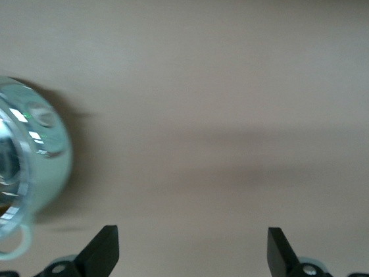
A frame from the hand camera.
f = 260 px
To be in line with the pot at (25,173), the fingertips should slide 0.232 m left.
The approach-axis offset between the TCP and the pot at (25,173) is 0.170 m.
